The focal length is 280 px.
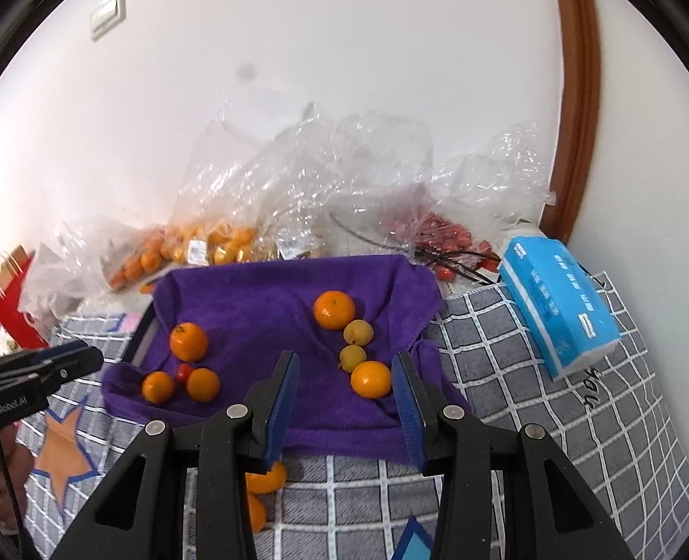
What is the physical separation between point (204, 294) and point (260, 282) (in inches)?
3.30

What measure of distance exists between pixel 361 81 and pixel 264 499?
1.634 feet

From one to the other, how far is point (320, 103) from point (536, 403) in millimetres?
454

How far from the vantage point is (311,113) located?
1.176ft

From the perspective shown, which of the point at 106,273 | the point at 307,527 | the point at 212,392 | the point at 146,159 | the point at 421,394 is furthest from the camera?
the point at 146,159

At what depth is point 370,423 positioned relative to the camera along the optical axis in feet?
0.679

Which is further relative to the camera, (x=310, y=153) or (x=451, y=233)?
(x=451, y=233)

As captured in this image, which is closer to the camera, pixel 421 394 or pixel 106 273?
pixel 421 394

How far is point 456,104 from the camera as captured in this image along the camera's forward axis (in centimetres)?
34.6

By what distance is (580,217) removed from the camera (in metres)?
0.386

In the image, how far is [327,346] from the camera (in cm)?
27.2

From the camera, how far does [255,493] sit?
16.3cm

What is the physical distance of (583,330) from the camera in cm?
18.1

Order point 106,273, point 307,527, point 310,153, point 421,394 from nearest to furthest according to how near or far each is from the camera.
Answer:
point 421,394
point 307,527
point 310,153
point 106,273

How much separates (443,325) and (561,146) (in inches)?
16.58

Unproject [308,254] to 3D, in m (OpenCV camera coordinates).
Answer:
(-0.047, -0.034, 0.363)

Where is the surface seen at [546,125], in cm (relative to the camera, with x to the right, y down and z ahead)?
(35.9, -28.0, 34.5)

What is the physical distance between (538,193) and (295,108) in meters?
0.370

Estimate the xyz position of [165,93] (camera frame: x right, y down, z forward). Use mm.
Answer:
(-287, -303, 307)

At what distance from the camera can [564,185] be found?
0.383m

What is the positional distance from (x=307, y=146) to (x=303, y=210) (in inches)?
3.05

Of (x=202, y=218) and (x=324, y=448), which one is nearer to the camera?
(x=324, y=448)

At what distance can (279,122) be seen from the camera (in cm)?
36.6
